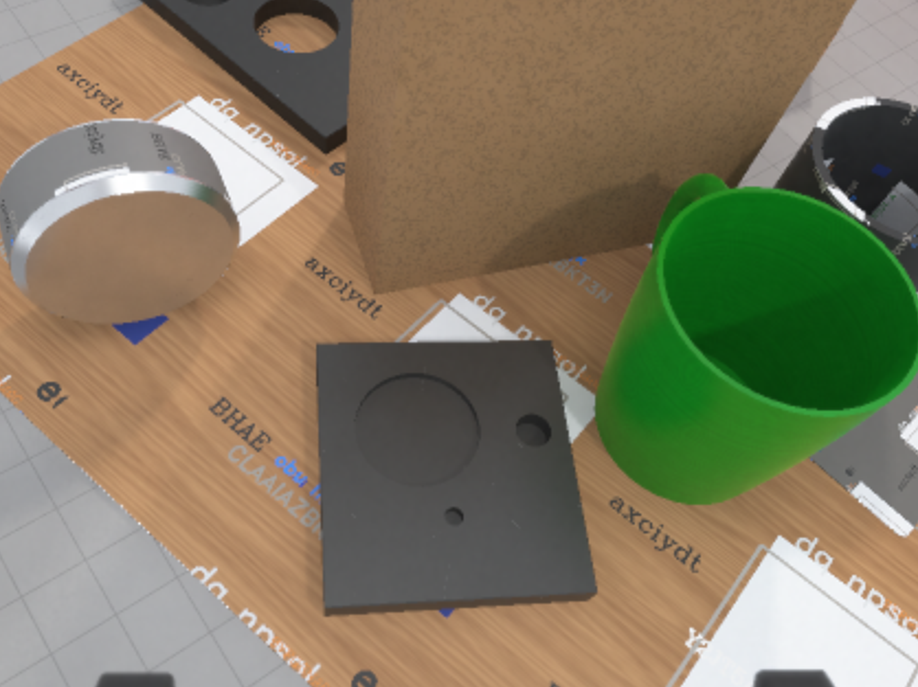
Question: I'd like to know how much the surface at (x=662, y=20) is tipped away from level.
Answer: 90 degrees.

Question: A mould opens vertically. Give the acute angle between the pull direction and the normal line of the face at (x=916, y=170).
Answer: 90 degrees.

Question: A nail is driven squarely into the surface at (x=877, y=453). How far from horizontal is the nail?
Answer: 90 degrees.

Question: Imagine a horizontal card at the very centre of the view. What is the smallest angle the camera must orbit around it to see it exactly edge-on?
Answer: 57 degrees.

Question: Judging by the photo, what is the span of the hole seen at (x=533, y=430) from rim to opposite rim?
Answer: 0.6 inches.

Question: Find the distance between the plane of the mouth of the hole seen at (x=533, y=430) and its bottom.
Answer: 0.3 inches.

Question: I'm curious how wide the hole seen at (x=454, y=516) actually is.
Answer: 0.3 inches.

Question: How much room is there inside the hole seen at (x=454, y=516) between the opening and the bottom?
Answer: 0.2 inches.

